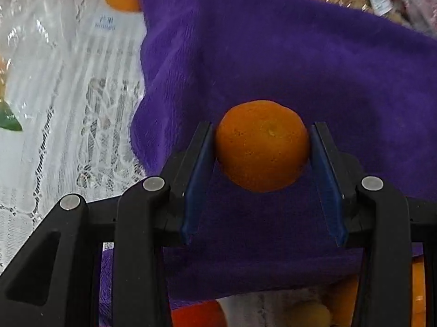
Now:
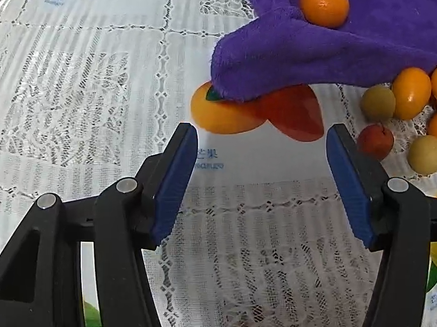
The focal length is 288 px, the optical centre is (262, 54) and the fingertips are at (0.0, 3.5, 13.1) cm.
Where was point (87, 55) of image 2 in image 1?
out of view
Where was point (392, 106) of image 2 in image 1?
[327, 323]
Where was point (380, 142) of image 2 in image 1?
out of view
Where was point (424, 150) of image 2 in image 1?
out of view
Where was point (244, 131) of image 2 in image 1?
out of view
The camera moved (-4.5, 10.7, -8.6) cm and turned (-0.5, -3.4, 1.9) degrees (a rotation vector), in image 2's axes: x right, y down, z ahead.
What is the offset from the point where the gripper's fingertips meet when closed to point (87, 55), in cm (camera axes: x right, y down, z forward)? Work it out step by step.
Match in image 1: out of view, so can't triangulate
Estimated depth: about 16.2 cm
Right of the camera: about -11.4 cm
Down from the camera: about 0.1 cm
From the fingertips = (right, down, depth) - fingertips = (-11.4, 0.1, 16.2) - (0.0, 3.5, 13.1) = (-11.4, -3.4, 3.1) cm
Is that point where the fingertips would close? no
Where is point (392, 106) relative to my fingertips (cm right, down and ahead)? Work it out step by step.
Match in image 1: (327, 323)
Lens distortion: too large to triangulate
Estimated depth: about 18.1 cm
Right of the camera: about 8.9 cm
Down from the camera: about 3.6 cm
From the fingertips = (right, down, depth) - fingertips = (8.9, 3.6, 18.1) - (0.0, 3.5, 13.1) = (8.9, 0.1, 5.0) cm
Is that point where the fingertips would close? no
